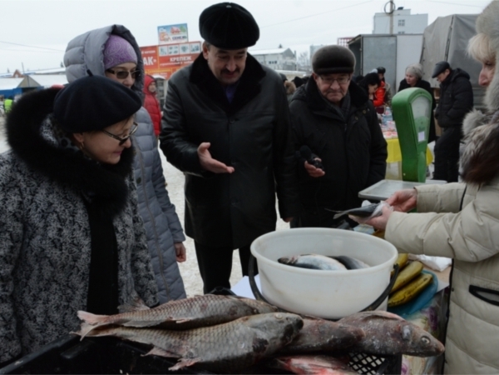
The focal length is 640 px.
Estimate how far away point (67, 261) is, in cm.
209.9
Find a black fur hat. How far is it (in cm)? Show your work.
Position in the image: (94, 104)
Endpoints: (54, 110), (140, 97)
Span in pixels = √((140 − 54)² + (110 − 97)²) = 87 px
Real span ≈ 28.4 cm
Depth = focal length × real span / span in pixels = 640 × 28.4 / 87 = 208.9 cm
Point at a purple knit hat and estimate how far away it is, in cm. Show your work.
Position in the image: (118, 52)
Endpoints: (104, 52), (136, 54)
Span in pixels = √((136 − 104)² + (54 − 52)²) = 32 px
Real span ≈ 13.4 cm
Depth = focal length × real span / span in pixels = 640 × 13.4 / 32 = 268.0 cm
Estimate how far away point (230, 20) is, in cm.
267.5
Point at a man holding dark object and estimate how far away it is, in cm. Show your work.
Position in the image: (334, 139)
Endpoints: (333, 226), (336, 46)
Span in pixels = √((336 − 333)² + (226 − 46)²) = 180 px
Real span ≈ 90.1 cm
Depth = focal length × real span / span in pixels = 640 × 90.1 / 180 = 320.4 cm
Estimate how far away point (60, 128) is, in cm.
213.9
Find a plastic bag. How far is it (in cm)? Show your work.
Position in the image: (432, 261)
Endpoints: (409, 256), (452, 263)
Span in pixels = √((452 − 409)² + (263 − 256)²) = 44 px
Real span ≈ 18.6 cm
Depth = focal length × real span / span in pixels = 640 × 18.6 / 44 = 270.5 cm
